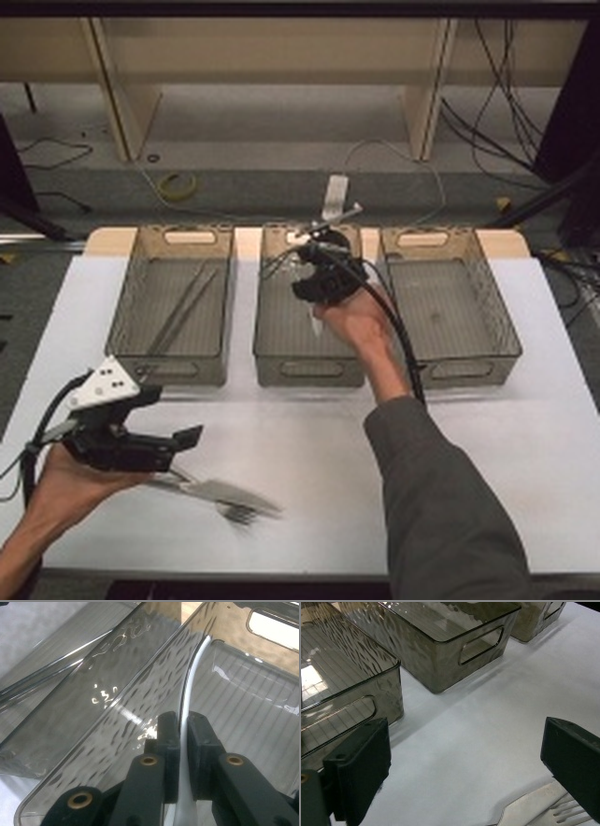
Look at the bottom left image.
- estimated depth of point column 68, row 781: 15 cm
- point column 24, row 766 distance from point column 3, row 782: 7 cm
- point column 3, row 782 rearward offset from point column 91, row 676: 3 cm
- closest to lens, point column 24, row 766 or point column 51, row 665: point column 24, row 766
